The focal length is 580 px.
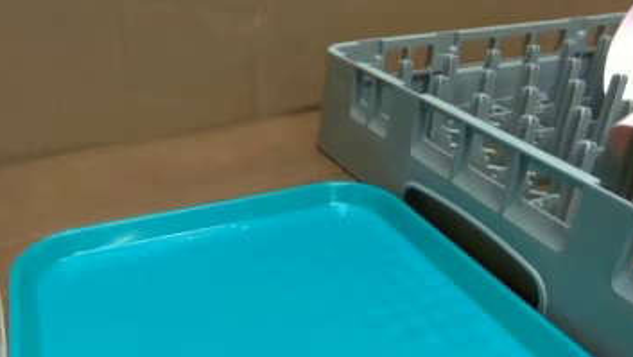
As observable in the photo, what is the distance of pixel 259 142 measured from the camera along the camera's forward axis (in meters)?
0.622

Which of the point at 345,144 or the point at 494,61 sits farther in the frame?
the point at 494,61

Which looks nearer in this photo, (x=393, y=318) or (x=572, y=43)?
(x=393, y=318)

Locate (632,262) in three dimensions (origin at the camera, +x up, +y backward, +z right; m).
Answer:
(-0.045, -0.325, 0.167)

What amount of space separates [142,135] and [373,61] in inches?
10.03

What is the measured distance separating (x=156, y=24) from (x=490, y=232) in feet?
1.236

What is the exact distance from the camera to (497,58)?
2.209ft

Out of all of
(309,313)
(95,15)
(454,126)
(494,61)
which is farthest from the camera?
(494,61)

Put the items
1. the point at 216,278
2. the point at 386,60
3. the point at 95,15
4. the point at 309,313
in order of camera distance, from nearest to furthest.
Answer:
the point at 309,313 → the point at 216,278 → the point at 95,15 → the point at 386,60

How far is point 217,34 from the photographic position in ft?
2.012

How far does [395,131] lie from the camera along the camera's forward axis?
49.5 cm

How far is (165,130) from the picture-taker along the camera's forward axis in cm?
62.6

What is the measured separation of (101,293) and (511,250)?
27.5cm

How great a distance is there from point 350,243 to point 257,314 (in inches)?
4.28

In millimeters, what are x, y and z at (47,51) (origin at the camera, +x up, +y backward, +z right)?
(121, -535, -255)

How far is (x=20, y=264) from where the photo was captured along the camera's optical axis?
1.246ft

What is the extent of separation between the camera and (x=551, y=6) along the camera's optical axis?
839 millimetres

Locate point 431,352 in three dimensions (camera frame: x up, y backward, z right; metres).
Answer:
(-0.103, -0.348, 0.067)

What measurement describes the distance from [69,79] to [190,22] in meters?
0.135

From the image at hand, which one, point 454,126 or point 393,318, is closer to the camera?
point 393,318

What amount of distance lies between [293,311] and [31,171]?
0.322 m

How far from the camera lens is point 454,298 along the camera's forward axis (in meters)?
0.396

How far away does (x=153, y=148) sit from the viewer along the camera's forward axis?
1.974ft
